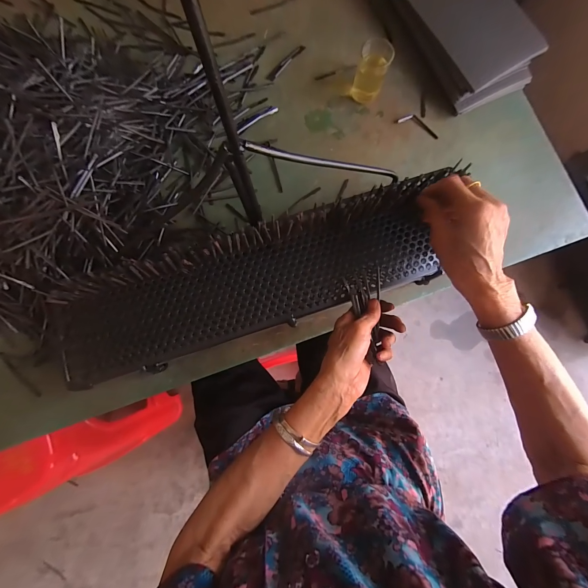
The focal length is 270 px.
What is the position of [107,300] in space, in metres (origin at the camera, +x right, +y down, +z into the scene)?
(-0.256, 0.009, 0.371)

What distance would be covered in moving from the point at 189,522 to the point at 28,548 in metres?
1.228

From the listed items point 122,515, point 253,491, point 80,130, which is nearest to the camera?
point 253,491

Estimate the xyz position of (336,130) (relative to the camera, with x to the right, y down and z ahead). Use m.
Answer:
(0.079, -0.305, 0.502)

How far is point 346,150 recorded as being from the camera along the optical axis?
0.495m

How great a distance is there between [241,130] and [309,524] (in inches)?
22.69

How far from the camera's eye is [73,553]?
3.096 ft

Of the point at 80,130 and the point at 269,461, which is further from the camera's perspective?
the point at 80,130

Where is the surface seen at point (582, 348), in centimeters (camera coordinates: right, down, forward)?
(116.3, 22.0, 108.4)

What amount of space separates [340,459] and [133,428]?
2.370 ft

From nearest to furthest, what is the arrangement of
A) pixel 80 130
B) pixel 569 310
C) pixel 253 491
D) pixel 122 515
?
pixel 253 491 → pixel 80 130 → pixel 122 515 → pixel 569 310

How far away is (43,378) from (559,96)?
1.880 metres

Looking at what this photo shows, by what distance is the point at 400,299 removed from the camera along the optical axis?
18.10 inches

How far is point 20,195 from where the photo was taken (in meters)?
0.343

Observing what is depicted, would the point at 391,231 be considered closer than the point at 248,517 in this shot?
No

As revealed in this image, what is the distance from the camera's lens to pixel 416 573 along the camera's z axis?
0.678ft

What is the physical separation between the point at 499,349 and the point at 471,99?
44.9 centimetres

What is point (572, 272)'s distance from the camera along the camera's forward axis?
1.023 metres

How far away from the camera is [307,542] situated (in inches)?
9.88

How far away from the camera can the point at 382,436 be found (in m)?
0.406

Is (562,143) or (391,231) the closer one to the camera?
(391,231)

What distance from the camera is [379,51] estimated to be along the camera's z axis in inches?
17.28

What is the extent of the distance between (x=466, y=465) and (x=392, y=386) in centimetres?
81.1
